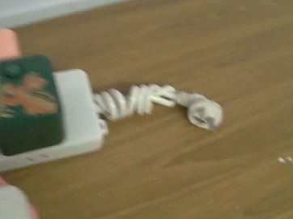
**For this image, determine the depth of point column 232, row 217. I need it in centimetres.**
29.3 centimetres.

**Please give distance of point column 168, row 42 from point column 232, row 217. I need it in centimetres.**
21.2 centimetres.

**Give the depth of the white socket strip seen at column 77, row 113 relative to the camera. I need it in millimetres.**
285 millimetres.

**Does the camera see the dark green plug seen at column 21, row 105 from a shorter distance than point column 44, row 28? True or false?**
True.

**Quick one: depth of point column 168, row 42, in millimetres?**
388 millimetres.

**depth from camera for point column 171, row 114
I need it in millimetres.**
338 millimetres.

